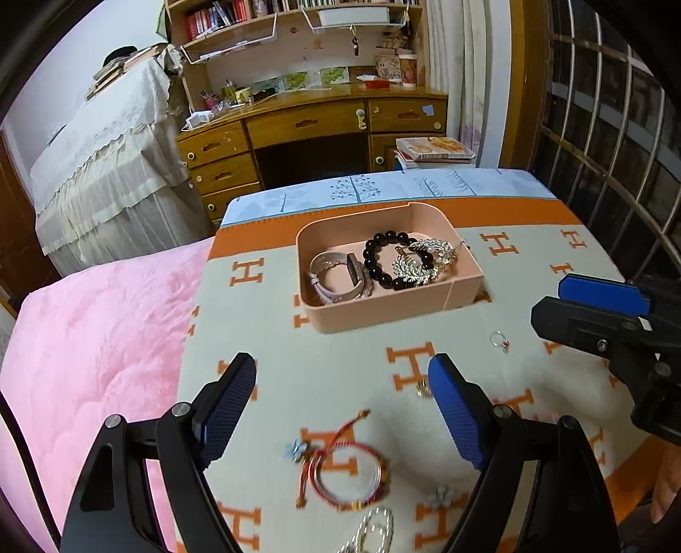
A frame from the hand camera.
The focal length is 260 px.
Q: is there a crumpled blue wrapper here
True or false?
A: False.
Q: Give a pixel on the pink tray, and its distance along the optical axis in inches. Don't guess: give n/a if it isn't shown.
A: (x=396, y=313), 9.8 inches
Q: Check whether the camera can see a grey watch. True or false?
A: True.
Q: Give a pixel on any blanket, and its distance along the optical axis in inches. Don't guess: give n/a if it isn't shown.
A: (x=341, y=340), 10.0 inches
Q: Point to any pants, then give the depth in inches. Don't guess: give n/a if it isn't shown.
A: n/a
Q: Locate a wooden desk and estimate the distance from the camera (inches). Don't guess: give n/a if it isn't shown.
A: (x=315, y=128), 35.9 inches
